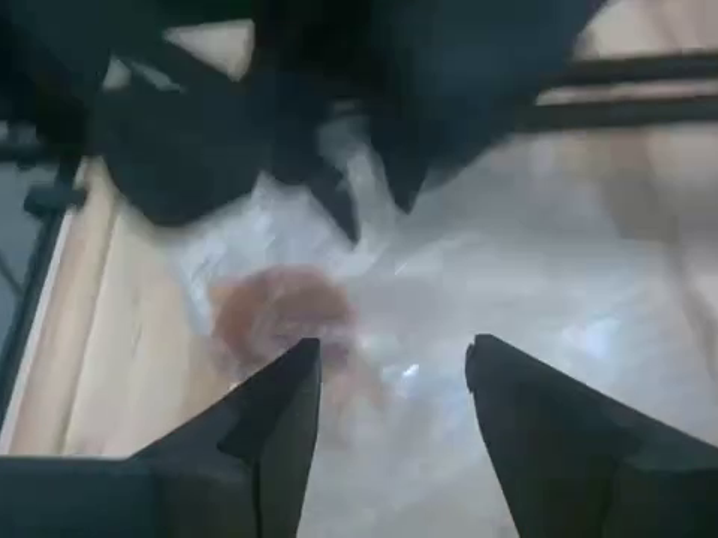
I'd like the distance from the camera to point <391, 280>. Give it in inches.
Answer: roughly 16.0 in
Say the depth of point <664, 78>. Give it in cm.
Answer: roughly 48.5 cm
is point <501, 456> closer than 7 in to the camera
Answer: yep
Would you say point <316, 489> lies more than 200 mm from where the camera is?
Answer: yep
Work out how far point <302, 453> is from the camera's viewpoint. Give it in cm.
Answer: roughly 8.3 cm
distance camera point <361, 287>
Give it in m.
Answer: roughly 0.404 m
